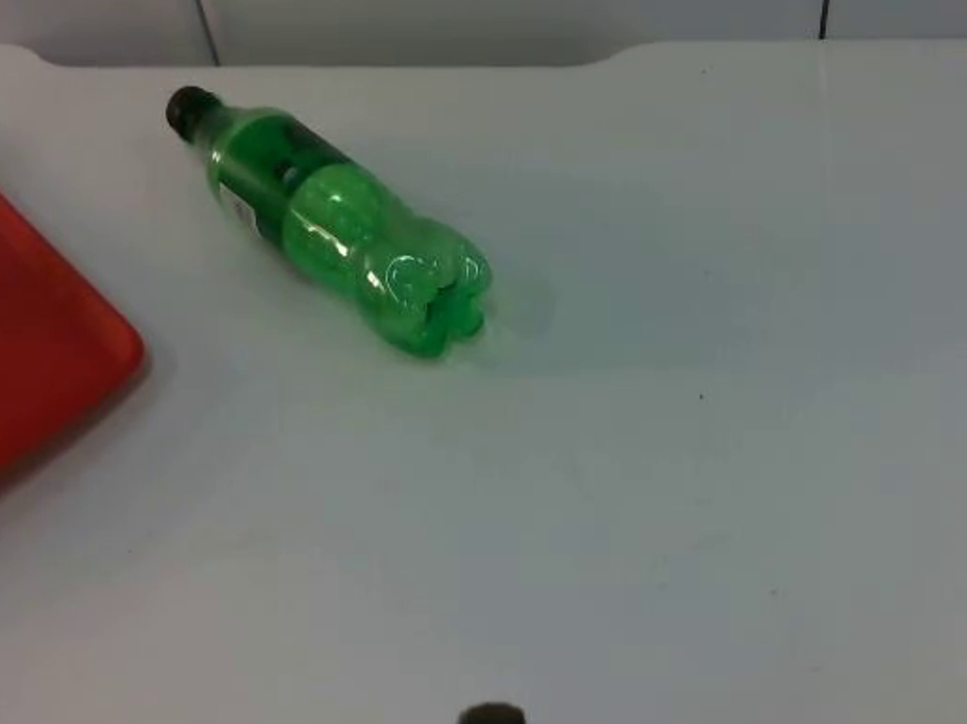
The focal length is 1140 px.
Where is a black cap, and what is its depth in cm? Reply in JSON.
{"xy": [189, 104], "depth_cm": 63.6}
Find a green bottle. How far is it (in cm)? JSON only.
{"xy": [414, 275], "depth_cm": 52.2}
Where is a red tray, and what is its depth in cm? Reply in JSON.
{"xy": [55, 345], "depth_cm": 57.0}
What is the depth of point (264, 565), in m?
0.482
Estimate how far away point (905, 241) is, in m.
0.595
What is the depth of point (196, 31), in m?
0.752
